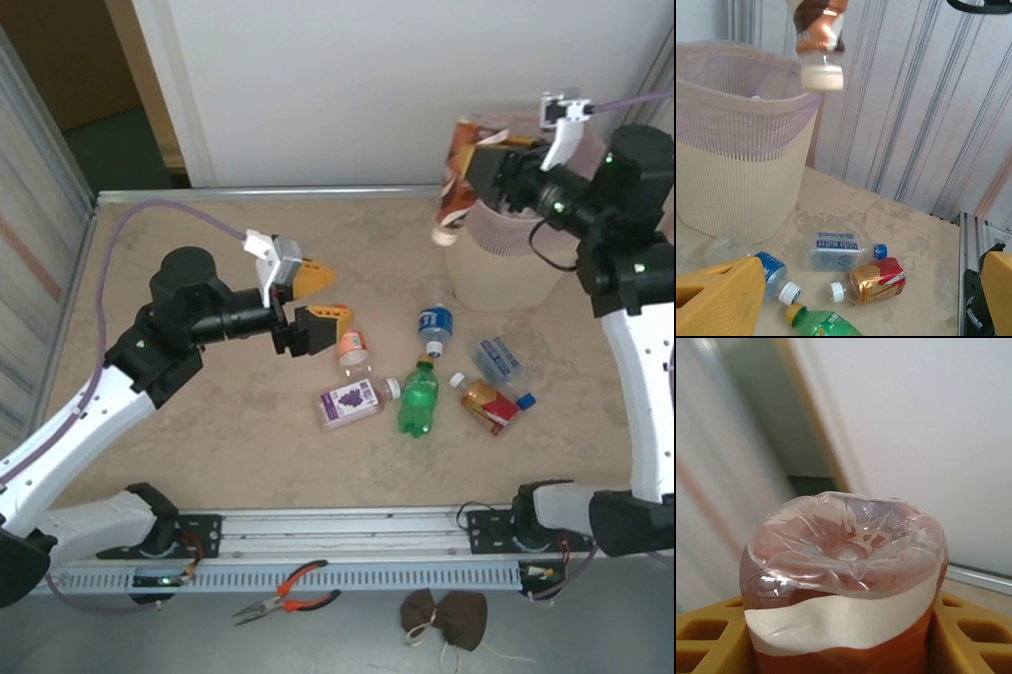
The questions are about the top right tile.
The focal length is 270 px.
gripper to the white cap at (789, 293) move?? left right up down fwd back
I need it in cm. Roughly is fine. Number only. Count right and down and forward as positive.

(-12, 28, 21)

